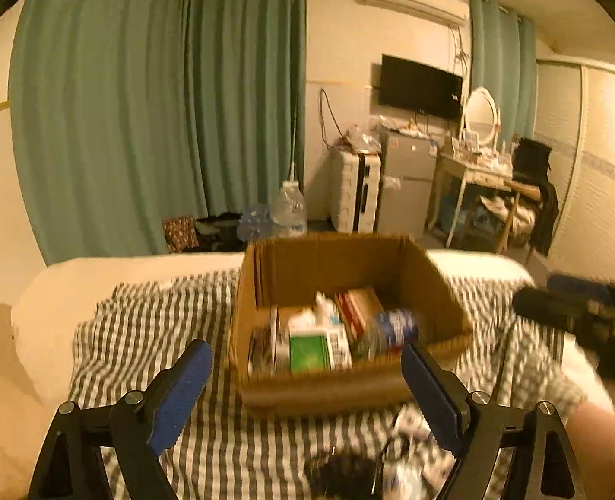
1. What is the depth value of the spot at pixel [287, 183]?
The spot at pixel [287, 183] sits about 1.67 m away.
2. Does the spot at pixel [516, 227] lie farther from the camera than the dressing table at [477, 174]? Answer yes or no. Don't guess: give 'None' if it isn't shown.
no
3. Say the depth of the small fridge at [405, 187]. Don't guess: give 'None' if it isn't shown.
It's about 1.74 m away.
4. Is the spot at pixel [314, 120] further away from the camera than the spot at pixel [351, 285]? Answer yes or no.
yes
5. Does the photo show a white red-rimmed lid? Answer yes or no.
no
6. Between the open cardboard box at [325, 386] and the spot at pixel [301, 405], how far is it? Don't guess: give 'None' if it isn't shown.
I get 0.05 m.
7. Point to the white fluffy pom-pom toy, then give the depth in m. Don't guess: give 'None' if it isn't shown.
None
